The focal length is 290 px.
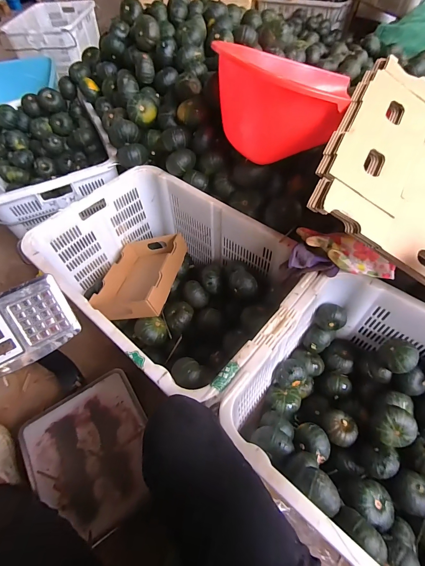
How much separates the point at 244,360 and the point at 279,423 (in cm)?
23.7

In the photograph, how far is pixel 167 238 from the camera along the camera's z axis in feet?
3.368

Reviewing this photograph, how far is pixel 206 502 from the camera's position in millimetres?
410

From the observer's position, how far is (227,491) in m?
0.413

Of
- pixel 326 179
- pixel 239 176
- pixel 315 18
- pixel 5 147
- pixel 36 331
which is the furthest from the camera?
pixel 315 18

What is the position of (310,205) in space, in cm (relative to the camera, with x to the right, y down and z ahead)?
(16.9, -13.4, 50.9)

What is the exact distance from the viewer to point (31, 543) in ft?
1.506

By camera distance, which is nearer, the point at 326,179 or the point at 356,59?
the point at 326,179

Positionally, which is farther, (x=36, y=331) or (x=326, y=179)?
(x=36, y=331)

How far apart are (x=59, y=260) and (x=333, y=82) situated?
3.197 feet

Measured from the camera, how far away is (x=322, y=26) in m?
1.711

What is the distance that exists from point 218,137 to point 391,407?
2.663 feet

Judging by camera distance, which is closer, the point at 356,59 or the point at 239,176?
the point at 239,176

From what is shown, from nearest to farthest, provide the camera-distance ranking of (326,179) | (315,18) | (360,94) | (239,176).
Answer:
1. (326,179)
2. (360,94)
3. (239,176)
4. (315,18)

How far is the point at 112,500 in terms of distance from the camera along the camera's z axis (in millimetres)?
654

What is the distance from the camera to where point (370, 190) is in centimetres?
52.0

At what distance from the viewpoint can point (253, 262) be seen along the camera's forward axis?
2.846 feet

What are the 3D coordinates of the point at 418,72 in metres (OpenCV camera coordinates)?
(0.733, -0.747, 1.045)

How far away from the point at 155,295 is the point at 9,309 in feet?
1.057

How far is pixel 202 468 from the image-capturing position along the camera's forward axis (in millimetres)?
417

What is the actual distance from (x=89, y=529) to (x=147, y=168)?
0.937m

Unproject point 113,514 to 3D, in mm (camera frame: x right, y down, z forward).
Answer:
(-216, 507, 644)

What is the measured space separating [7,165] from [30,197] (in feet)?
1.432
